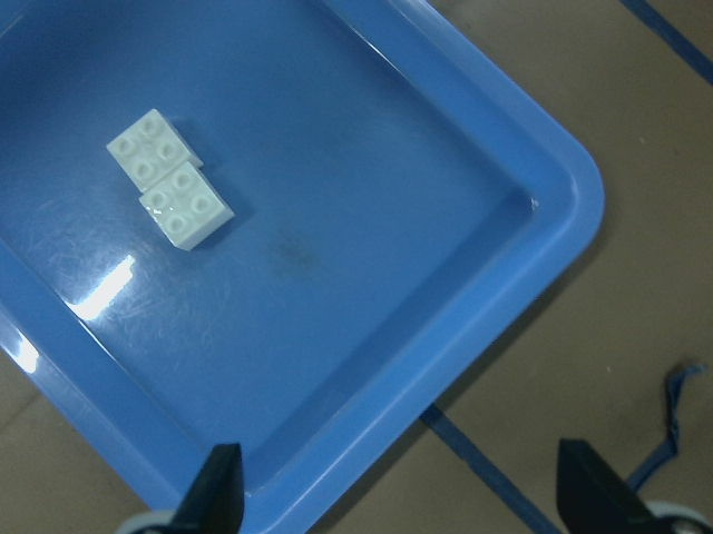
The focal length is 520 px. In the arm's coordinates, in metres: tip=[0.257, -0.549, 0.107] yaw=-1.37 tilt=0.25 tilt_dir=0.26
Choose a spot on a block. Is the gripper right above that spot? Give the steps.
Block: at (186, 208)
Where the gripper would land: (388, 415)
Error right in the picture ≈ -0.098 m
Error up in the picture ≈ 0.103 m
Picture right, in the arm's axes = (cos(yaw), sin(yaw)) = (cos(-1.37), sin(-1.37)) = (0.199, -0.980)
Picture up, in the arm's axes = (-sin(yaw), cos(yaw)) = (0.980, 0.199)
Move = error right * picture right + error up * picture up = -0.098 * (0.199, -0.980) + 0.103 * (0.980, 0.199) = (0.081, 0.117) m
New position = tip + move = (0.257, -0.549) + (0.081, 0.117) = (0.338, -0.432) m
Length of the move = sqrt(0.081^2 + 0.117^2) = 0.142 m
Lined up (within 0.02 m)? 0.142 >= 0.02, so no
